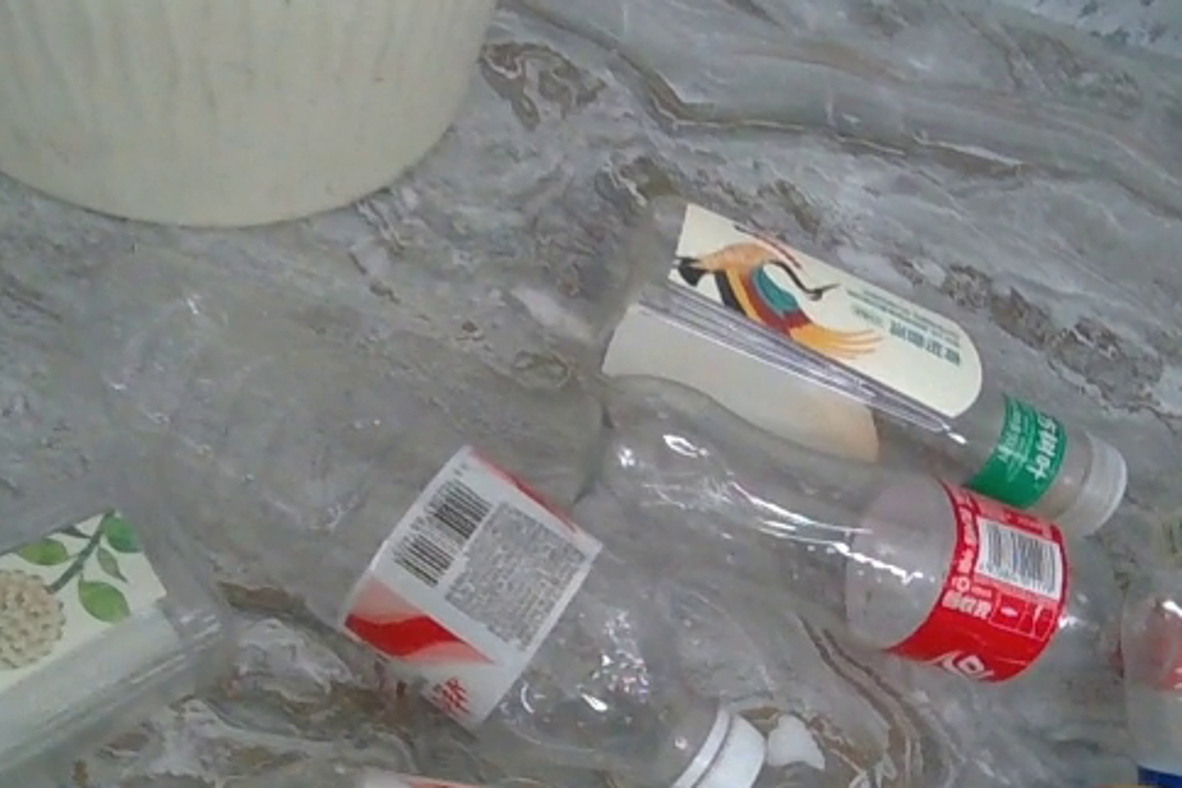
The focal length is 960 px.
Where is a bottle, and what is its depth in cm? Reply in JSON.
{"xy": [833, 363], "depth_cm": 31.6}
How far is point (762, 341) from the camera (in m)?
0.313
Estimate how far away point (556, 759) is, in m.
0.261
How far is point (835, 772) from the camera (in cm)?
32.7
